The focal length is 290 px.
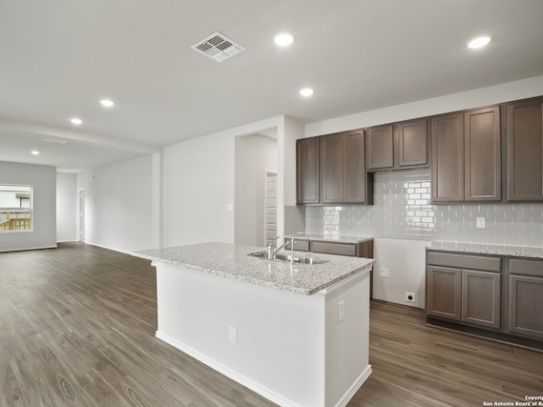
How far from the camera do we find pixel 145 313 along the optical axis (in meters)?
3.60

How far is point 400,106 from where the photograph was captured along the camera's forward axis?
407cm

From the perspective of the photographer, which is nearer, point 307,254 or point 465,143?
point 307,254

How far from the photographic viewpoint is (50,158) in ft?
26.0

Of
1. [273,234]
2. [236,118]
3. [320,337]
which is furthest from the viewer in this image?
[273,234]

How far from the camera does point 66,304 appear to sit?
3.86m

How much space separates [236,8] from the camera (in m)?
2.07

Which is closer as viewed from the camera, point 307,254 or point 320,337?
point 320,337

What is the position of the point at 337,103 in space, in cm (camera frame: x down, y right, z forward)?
(-138, 90, 399)

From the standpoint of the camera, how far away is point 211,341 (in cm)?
244

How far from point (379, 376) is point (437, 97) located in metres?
3.38

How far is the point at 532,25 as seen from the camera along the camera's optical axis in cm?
232

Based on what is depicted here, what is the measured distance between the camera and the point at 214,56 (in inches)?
106

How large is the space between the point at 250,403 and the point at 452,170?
3192mm

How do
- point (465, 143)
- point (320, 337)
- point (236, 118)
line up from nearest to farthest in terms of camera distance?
1. point (320, 337)
2. point (465, 143)
3. point (236, 118)

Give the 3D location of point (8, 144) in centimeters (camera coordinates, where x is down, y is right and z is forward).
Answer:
(-131, -586, 613)

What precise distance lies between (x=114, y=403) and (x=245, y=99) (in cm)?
343

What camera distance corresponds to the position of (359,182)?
412 cm

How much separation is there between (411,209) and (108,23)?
3951 millimetres

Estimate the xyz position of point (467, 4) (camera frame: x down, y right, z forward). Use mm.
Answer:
(-1397, 1366, 2068)

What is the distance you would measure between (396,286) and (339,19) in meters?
3.42

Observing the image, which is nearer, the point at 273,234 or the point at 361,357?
the point at 361,357

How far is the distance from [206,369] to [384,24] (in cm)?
313
